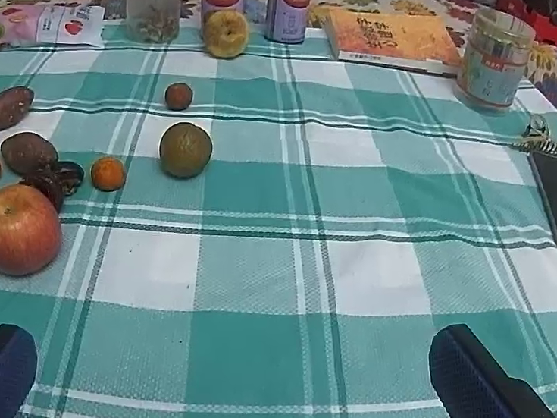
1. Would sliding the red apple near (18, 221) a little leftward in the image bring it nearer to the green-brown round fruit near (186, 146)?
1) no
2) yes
1) no
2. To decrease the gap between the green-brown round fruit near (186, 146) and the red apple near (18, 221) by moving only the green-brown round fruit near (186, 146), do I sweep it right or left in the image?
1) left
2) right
1) left
